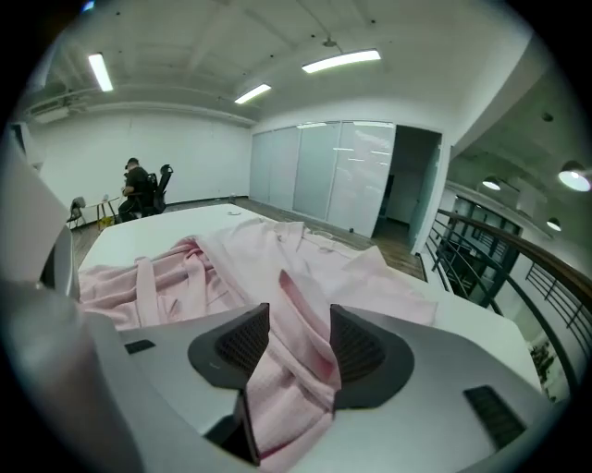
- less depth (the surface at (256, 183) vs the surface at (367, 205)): The surface at (367, 205)
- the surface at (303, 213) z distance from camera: 3.73 m
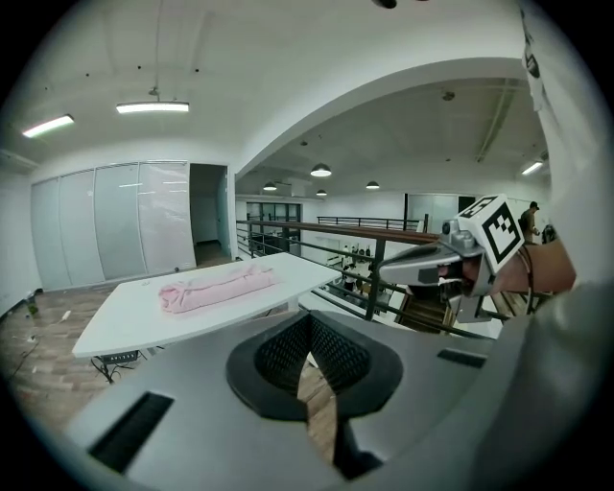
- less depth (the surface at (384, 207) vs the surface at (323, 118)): The surface at (323, 118)
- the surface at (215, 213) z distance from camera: 5.43 m
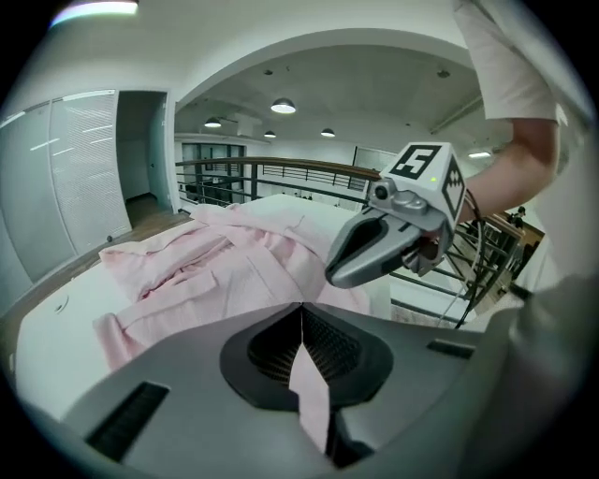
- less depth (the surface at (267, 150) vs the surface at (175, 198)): The surface at (175, 198)
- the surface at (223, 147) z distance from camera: 5.79 m
